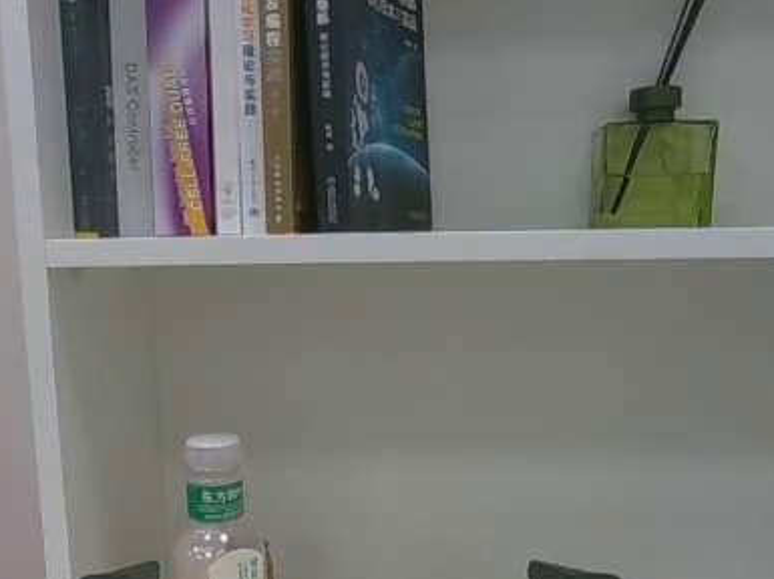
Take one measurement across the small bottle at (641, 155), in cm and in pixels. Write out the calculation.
Actual span ≈ 9.6 cm
Endpoints: (593, 154), (714, 158)
Span in pixels = √((714 - 593)² + (158 - 154)²) = 121 px
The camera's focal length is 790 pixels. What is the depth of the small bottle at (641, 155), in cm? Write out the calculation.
Depth = focal length × actual span / span in pixels = 790 × 9.6 / 121 = 62.7 cm
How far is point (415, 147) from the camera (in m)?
0.657
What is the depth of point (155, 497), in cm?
75.9
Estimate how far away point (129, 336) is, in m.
0.680
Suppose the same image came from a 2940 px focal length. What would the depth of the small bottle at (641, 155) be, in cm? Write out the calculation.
Depth = focal length × actual span / span in pixels = 2940 × 9.6 / 121 = 233.3 cm
